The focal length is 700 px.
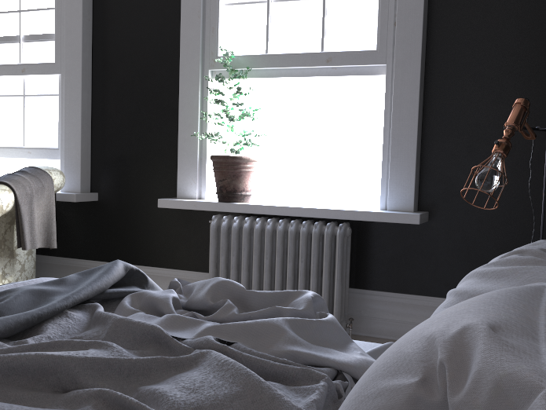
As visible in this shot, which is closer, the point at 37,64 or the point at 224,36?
the point at 224,36

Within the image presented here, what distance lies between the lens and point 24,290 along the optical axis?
2311mm

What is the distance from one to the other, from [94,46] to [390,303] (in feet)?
10.5

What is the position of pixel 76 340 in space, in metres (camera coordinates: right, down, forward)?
(-0.54, 0.37, 1.89)

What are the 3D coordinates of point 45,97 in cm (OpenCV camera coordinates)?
(-198, -93, 602)

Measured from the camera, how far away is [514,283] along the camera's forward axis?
1704 mm

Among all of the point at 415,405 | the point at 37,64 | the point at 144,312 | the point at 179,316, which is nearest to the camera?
the point at 415,405

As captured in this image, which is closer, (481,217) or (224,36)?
(481,217)

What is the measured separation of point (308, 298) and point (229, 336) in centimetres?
36

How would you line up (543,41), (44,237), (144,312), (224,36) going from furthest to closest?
(224,36), (44,237), (543,41), (144,312)

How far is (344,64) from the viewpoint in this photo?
488 cm

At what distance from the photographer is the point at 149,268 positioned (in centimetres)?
570

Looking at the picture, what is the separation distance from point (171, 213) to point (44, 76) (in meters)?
1.71

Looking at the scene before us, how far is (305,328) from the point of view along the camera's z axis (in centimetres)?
200

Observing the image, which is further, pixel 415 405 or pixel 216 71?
pixel 216 71

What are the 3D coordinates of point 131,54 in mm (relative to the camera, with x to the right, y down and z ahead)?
(-1156, -1228, 5685)

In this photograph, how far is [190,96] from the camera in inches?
210

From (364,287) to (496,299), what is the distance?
378cm

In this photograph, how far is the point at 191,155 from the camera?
5.35 metres

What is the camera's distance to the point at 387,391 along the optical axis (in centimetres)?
108

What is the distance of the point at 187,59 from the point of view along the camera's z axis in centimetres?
533

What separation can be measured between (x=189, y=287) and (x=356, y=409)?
1.46 m

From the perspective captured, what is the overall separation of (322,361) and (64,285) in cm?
108
